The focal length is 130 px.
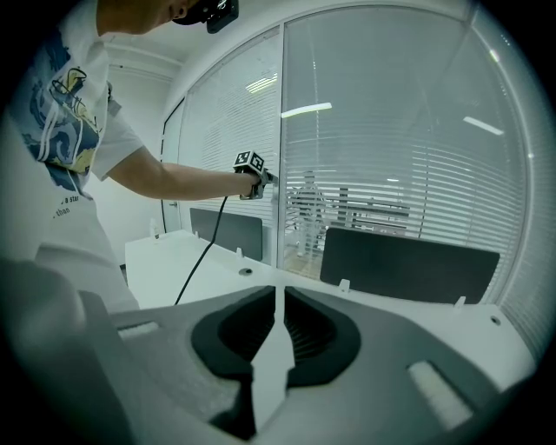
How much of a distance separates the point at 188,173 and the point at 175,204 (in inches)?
55.15

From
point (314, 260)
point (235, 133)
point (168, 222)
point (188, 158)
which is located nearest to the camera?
point (314, 260)

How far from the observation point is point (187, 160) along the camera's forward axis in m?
1.017

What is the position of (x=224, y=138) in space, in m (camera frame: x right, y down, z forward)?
(-0.348, -0.527, 0.731)

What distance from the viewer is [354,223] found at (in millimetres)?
446

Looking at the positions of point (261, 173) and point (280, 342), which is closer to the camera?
point (280, 342)

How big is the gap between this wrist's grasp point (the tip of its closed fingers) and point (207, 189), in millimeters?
300

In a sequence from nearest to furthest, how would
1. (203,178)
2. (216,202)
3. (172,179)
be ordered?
(172,179) → (203,178) → (216,202)

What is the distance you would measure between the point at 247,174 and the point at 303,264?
0.445 metres

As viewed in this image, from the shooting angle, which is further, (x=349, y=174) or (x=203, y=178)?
(x=349, y=174)

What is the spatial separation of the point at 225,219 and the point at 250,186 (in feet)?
1.434

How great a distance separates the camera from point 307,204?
0.537 meters

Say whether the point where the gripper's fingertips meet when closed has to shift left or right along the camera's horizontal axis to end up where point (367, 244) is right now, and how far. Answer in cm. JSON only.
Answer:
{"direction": "right", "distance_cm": 31.4}

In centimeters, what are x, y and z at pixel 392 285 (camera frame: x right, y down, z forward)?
(41.0, 23.5, 35.8)

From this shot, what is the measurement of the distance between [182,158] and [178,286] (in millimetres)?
1211

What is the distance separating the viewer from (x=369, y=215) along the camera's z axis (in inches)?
16.41

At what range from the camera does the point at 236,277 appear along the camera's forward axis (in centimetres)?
54.9

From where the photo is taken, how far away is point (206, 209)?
34.52 inches

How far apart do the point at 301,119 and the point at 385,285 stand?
749mm

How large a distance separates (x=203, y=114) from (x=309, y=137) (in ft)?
3.246

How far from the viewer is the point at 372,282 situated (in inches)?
15.66

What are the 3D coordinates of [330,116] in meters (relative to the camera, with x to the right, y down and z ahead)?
(0.209, -0.418, 0.429)

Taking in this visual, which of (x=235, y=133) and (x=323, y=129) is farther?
(x=235, y=133)

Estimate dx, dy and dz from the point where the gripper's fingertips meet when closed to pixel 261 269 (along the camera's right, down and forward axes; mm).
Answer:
(-79, 189, 511)

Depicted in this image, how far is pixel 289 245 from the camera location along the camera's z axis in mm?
601

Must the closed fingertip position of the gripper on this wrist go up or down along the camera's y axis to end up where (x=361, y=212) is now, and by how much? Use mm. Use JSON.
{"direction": "up", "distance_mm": 82}

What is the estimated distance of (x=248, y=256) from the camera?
2.357 feet
